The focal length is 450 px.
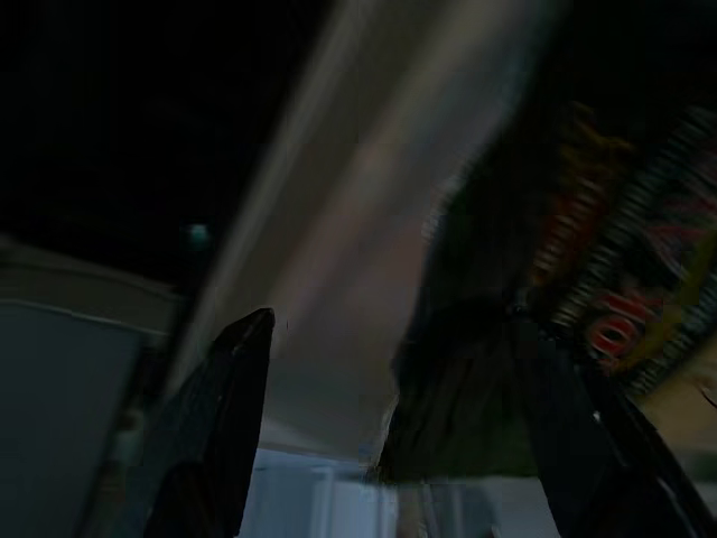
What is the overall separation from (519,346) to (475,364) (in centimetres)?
1.3

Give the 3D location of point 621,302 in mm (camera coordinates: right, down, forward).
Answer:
(65, 8, 110)

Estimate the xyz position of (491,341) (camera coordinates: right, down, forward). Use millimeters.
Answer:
(31, 17, 104)

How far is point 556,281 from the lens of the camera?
10.6 centimetres

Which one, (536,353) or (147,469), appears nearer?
(147,469)

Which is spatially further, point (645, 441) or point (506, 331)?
point (506, 331)

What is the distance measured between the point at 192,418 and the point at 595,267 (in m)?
0.09

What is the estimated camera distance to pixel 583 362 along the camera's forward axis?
0.267 ft

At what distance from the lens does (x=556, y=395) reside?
86 millimetres

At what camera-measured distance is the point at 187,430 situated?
6.8 centimetres

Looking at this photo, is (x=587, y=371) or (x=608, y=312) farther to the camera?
(x=608, y=312)

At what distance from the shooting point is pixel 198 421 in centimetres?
6.9

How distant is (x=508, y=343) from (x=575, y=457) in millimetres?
29

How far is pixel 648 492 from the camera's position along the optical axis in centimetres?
6.5

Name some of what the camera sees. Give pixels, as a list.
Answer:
- snack bag (610, 258)

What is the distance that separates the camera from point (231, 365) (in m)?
0.08

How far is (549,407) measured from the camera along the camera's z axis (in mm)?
89

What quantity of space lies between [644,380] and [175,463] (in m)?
0.12
